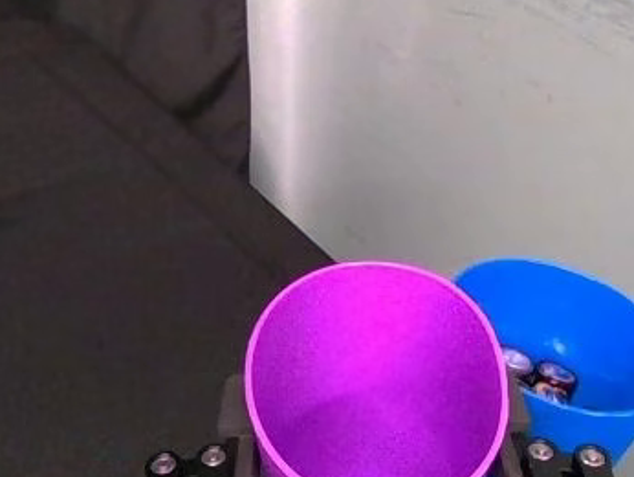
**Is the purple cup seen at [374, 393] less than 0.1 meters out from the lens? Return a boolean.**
false

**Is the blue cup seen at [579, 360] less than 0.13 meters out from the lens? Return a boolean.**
false

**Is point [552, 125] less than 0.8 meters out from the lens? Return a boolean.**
true

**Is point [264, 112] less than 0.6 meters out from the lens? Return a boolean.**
false

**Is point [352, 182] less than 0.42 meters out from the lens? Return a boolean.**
false

